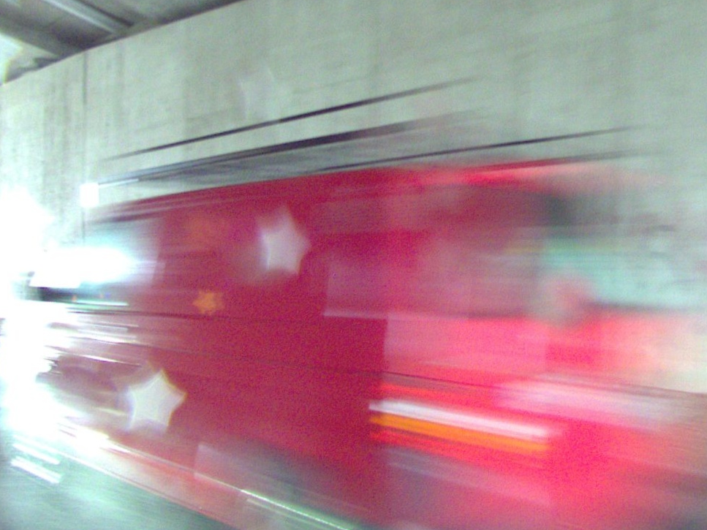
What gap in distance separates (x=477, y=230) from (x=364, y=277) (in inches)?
21.8

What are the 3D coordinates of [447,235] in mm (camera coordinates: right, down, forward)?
(344, -103, 2581)

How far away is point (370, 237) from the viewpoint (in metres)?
2.88

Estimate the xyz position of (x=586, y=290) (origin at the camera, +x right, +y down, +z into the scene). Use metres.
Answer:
(0.69, 0.07, 2.10)

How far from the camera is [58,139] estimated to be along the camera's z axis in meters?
18.0

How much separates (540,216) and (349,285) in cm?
89

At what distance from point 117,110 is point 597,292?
15113 mm

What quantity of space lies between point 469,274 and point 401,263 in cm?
32

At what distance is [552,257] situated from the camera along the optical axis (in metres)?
2.24

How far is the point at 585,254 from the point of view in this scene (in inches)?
85.1

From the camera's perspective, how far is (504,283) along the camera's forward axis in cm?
234

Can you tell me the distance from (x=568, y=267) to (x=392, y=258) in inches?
29.1

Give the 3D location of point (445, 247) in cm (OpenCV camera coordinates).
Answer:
(34, -6, 259)

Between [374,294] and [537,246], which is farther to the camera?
[374,294]

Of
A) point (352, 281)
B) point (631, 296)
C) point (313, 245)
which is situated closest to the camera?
point (631, 296)

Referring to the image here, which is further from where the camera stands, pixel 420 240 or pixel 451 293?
pixel 420 240

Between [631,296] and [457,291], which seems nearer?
[631,296]

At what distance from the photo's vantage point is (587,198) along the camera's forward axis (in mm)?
2204

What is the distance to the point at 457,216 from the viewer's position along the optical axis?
2.57m

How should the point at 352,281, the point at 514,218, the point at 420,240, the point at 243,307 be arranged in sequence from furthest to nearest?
the point at 243,307
the point at 352,281
the point at 420,240
the point at 514,218

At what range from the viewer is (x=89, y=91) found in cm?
1677

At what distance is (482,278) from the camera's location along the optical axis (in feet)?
7.94

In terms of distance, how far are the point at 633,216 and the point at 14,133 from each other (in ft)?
67.8
